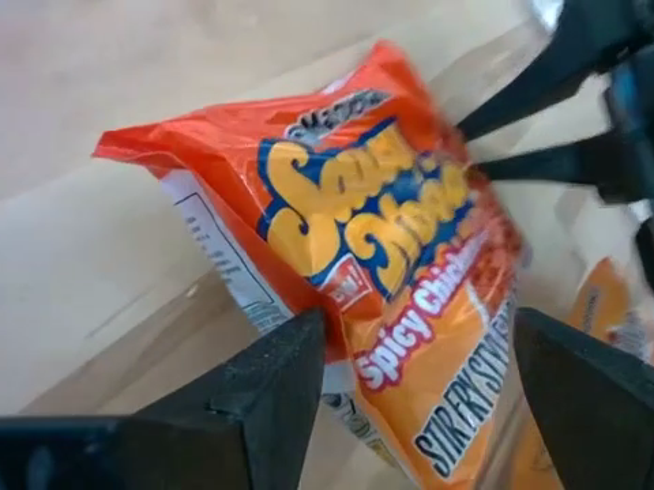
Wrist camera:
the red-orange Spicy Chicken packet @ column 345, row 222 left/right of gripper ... left
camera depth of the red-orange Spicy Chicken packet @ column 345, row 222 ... 12.0 cm
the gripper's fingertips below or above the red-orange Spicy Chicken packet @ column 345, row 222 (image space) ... below
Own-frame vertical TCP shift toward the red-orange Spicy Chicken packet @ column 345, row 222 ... up
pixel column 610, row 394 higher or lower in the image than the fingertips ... lower
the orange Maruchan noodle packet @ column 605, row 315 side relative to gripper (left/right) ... right
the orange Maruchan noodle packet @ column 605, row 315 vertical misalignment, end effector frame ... 4.5 cm down
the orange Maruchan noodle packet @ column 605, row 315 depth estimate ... 20.8 cm
